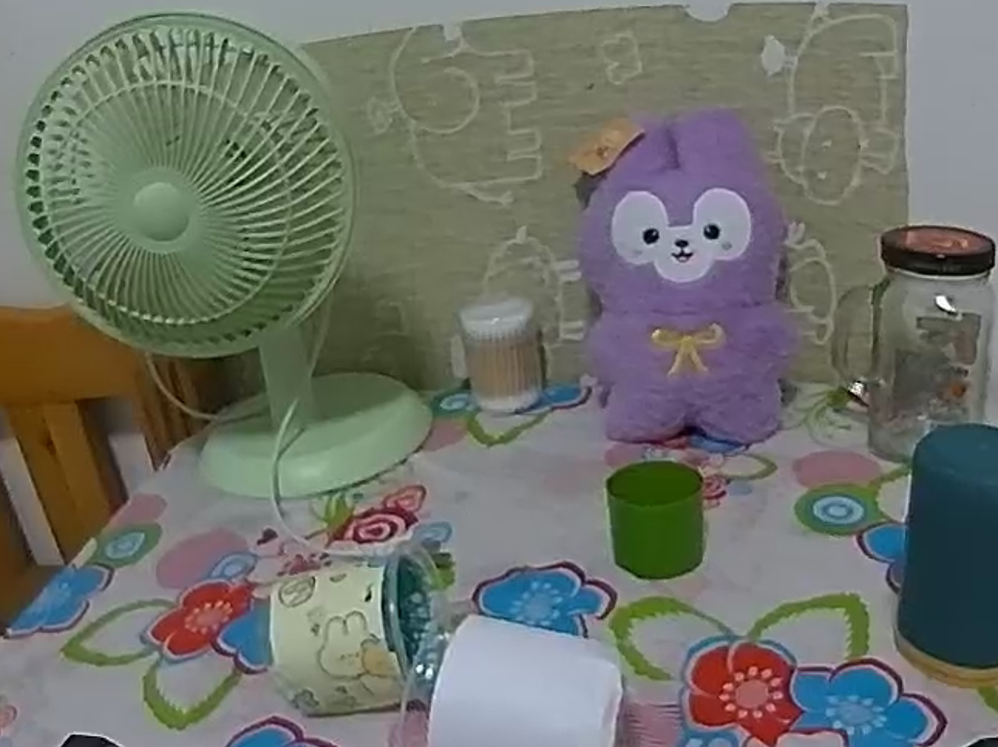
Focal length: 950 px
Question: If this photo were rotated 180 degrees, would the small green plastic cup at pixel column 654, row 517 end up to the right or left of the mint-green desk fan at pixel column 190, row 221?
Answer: left

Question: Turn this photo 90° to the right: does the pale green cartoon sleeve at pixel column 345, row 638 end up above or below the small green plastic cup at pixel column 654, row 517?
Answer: above

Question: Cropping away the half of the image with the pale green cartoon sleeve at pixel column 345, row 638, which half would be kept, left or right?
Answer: right

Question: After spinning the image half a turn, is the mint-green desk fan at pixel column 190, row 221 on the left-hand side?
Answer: no

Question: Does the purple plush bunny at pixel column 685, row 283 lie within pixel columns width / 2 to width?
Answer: yes

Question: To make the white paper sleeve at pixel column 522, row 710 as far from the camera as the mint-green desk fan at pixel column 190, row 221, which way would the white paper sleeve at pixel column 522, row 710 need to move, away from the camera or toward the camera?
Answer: away from the camera

